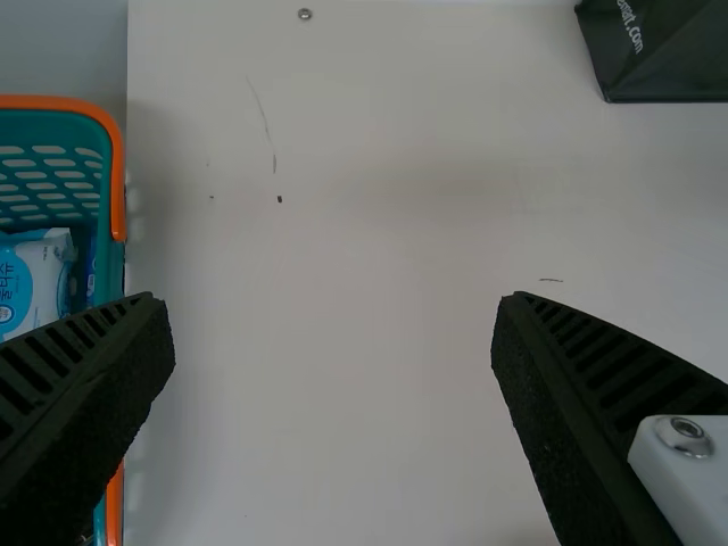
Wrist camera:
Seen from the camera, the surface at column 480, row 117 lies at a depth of 44.7cm.
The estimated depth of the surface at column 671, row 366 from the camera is 8.1cm.
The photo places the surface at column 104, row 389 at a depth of 8.4cm.
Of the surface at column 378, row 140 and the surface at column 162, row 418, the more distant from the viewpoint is the surface at column 378, row 140.
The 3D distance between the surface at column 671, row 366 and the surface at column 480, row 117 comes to 40.8cm.
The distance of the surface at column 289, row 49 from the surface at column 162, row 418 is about 35.5cm.
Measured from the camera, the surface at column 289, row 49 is 43.8cm away.
